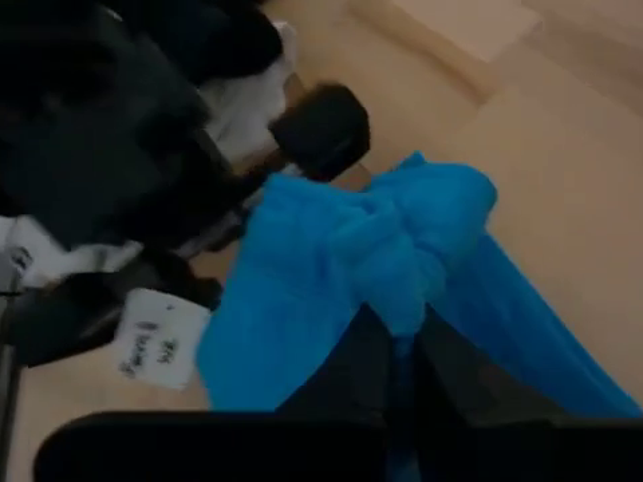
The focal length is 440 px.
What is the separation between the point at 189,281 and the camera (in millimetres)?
222

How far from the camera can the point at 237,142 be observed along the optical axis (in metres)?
0.342

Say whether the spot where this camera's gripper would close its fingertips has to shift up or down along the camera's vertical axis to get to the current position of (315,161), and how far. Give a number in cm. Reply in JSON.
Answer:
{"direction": "up", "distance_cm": 5.3}

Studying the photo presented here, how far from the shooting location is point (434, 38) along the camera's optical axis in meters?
0.283

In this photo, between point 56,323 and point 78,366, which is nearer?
point 56,323

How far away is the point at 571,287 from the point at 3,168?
208 millimetres

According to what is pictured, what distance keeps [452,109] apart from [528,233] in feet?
0.311

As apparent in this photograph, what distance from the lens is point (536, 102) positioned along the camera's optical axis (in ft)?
0.703

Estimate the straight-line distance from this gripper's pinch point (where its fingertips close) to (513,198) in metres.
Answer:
0.120

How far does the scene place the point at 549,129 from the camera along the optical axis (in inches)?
8.01

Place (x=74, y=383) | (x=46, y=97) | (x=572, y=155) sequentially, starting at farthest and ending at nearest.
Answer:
(x=74, y=383) > (x=572, y=155) > (x=46, y=97)

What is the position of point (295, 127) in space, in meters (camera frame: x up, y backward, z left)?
(0.047, -0.184, 0.010)

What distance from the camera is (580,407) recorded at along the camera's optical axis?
13.7cm

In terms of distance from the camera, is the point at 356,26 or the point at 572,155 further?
the point at 356,26

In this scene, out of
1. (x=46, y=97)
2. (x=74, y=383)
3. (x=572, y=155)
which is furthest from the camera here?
(x=74, y=383)

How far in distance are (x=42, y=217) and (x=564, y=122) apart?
0.727 feet

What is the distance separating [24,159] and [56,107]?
0.067 feet

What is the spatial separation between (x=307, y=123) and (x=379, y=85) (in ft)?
0.429

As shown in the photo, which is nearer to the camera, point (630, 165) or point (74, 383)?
point (630, 165)

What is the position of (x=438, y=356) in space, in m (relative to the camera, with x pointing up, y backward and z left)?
(-0.020, -0.073, -0.020)

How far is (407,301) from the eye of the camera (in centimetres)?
9.2

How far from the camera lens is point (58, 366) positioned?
0.358 metres

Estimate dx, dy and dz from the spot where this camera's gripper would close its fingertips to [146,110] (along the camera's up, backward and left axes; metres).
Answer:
(0.064, -0.045, 0.078)

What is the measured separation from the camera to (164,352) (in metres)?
0.205

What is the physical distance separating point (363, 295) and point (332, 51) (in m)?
0.298

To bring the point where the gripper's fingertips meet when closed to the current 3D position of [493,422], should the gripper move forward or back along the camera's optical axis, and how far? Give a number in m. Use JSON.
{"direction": "back", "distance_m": 0.057}

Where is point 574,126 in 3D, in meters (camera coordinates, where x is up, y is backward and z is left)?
(0.054, -0.196, -0.119)
